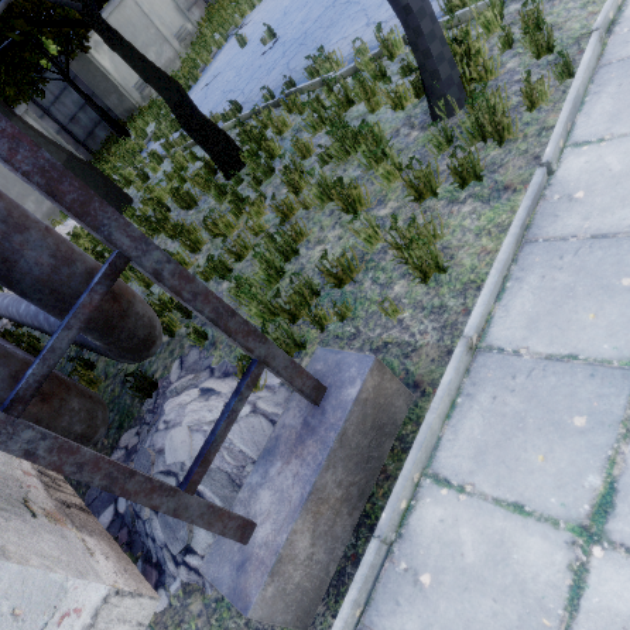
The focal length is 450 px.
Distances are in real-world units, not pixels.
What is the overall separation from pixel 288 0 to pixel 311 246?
1322cm

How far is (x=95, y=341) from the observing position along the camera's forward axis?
12.7ft

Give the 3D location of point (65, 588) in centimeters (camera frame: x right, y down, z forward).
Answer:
(-185, 203, 311)

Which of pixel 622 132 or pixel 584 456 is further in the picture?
pixel 622 132

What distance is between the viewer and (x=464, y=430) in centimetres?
298

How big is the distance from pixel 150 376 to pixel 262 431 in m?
2.85

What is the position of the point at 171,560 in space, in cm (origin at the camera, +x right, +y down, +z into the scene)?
(-125, 213, 369)

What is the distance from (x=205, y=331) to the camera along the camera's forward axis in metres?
5.95

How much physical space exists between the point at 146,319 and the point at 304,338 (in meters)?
1.53

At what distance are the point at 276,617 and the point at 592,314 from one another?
2.73 metres

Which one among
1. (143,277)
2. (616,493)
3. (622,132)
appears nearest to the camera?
(616,493)

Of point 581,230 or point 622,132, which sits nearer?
point 581,230

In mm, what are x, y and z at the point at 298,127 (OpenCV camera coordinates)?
(-301, -3191, 8183)

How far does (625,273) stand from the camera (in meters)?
3.00

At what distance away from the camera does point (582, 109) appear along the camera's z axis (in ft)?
13.7

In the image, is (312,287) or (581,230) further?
(312,287)

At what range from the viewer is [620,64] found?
13.8 feet

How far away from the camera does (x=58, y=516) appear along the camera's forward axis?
4.30 m

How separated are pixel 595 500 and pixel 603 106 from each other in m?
3.32

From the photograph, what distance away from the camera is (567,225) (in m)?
3.51

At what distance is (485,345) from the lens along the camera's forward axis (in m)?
3.29

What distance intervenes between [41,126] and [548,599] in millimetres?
22405

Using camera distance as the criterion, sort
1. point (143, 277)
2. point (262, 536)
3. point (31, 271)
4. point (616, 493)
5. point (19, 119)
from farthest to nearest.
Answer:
point (19, 119) > point (143, 277) > point (31, 271) > point (262, 536) > point (616, 493)
